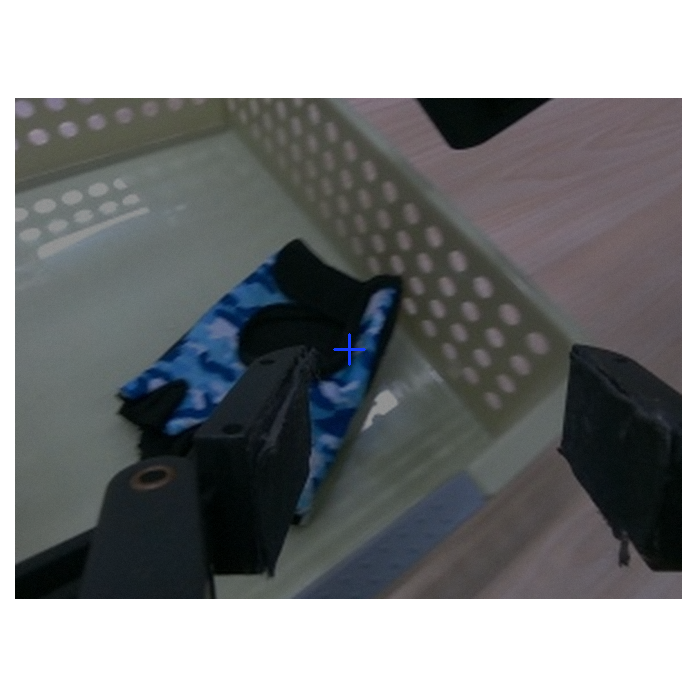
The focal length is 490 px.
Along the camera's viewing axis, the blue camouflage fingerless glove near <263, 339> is 22.4 centimeters out.
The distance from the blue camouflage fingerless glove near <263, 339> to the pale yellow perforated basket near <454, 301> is 8.6 centimeters.
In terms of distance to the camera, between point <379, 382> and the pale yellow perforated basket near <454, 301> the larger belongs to point <379, 382>.
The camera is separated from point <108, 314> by 25.1 centimeters.
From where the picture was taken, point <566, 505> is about 21.1 centimeters away.
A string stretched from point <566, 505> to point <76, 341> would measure 23.9 centimeters.
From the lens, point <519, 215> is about 30.6 centimeters away.
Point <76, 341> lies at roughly 24.3 centimeters from the camera.
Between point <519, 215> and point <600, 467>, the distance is 25.6 centimeters.
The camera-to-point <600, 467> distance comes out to 8.3 centimeters.
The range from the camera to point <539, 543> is 20.2 centimeters.
